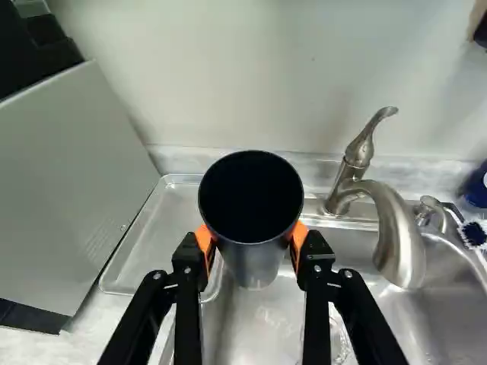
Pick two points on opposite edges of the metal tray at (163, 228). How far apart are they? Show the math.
Real span ≈ 32.3 cm
Endpoints: (122, 294), (197, 175)
Span in pixels = √((197 − 122)² + (294 − 175)²) = 141 px
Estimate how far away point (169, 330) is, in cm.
30.9
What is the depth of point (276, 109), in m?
0.404
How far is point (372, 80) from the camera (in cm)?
33.9
